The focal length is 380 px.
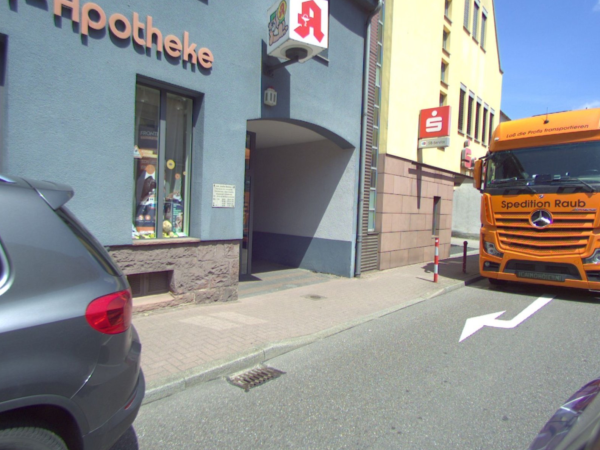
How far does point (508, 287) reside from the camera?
8.91m

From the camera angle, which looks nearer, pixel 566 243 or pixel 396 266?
pixel 566 243

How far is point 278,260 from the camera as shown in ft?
33.8

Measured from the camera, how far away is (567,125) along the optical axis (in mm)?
8148

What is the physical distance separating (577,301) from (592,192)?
2.02 meters

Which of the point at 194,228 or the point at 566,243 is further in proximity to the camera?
the point at 566,243

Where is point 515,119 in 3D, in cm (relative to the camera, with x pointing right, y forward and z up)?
(481, 884, 229)

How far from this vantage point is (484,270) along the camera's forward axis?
8.99 metres

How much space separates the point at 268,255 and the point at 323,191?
2.48 metres

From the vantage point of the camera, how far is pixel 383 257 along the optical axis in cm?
1013

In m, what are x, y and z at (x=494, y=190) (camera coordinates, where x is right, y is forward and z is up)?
(4.34, 8.83, 0.74)

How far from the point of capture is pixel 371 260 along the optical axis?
9.72m

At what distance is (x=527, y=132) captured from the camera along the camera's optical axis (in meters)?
8.55

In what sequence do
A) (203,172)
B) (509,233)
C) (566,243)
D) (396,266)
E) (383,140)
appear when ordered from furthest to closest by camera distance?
(396,266), (383,140), (509,233), (566,243), (203,172)

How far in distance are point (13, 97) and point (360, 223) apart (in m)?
6.91

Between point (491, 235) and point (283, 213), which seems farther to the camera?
point (283, 213)

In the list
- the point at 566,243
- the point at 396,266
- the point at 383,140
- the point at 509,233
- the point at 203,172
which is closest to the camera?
the point at 203,172

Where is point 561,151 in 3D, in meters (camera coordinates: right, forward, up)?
(6.22, 9.50, 1.69)

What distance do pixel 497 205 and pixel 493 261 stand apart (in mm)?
1210

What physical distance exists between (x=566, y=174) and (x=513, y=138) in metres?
2.04

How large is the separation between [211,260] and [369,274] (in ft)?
15.4

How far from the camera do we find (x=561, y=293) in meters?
8.47

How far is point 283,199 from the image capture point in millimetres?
10232
